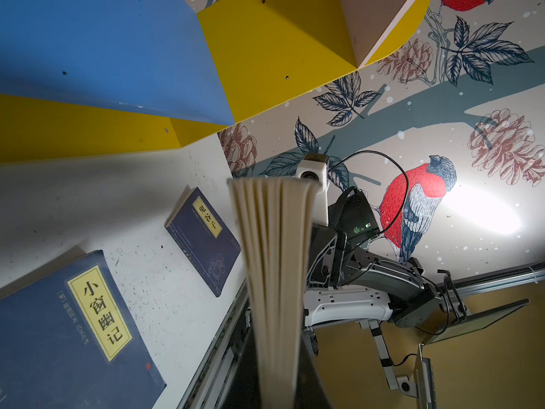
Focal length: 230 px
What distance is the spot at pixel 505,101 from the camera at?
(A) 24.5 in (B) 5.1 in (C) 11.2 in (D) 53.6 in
A
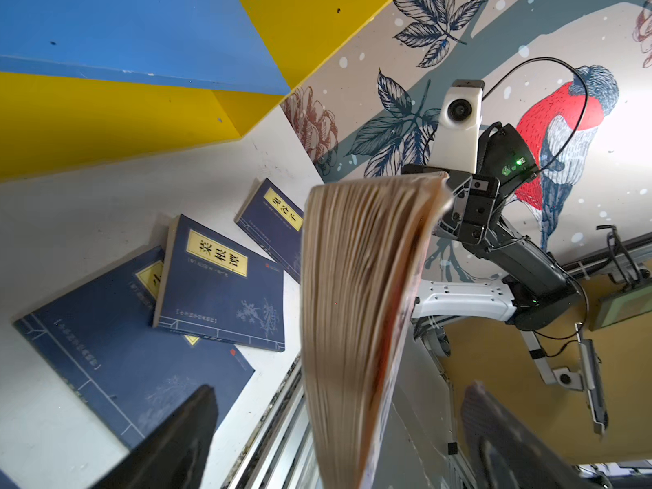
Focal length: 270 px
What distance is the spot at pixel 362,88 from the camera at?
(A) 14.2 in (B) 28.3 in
B
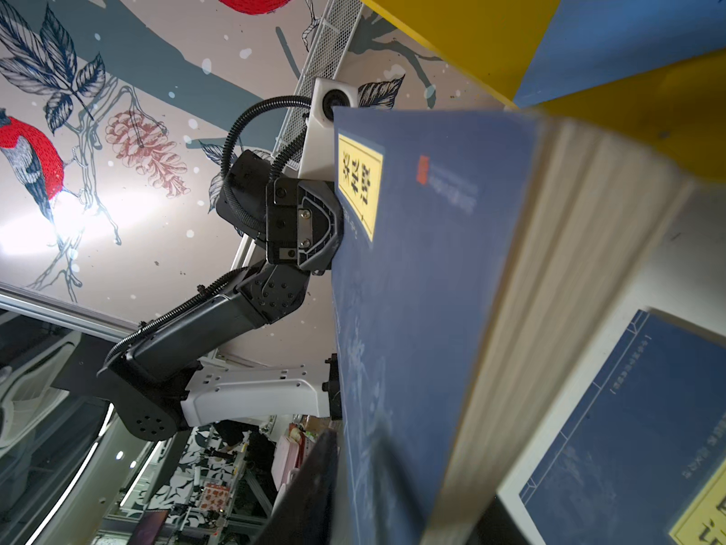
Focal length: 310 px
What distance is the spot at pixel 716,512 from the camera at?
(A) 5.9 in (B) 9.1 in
A
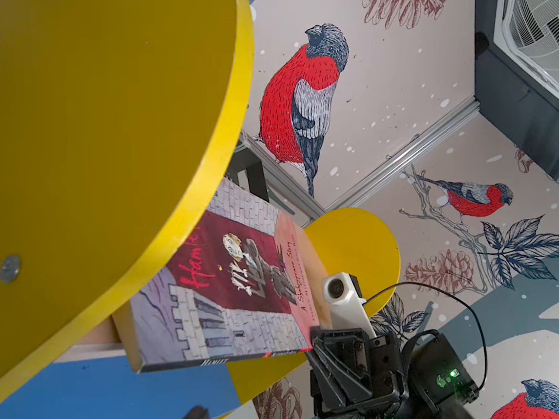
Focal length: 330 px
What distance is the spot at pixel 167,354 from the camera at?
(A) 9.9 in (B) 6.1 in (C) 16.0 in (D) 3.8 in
B
